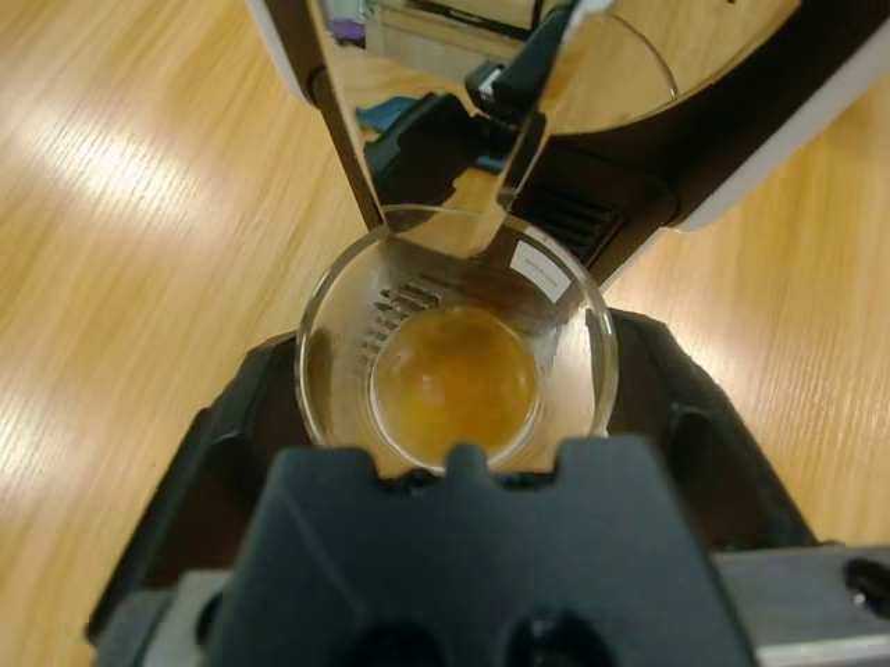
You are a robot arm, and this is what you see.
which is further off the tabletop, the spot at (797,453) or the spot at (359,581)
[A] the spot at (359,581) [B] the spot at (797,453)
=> [A] the spot at (359,581)
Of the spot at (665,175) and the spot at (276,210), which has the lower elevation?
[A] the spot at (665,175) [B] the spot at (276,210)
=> [B] the spot at (276,210)
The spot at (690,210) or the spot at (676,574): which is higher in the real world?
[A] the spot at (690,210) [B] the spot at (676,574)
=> [B] the spot at (676,574)
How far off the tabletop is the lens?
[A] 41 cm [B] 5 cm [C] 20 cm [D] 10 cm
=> [C] 20 cm
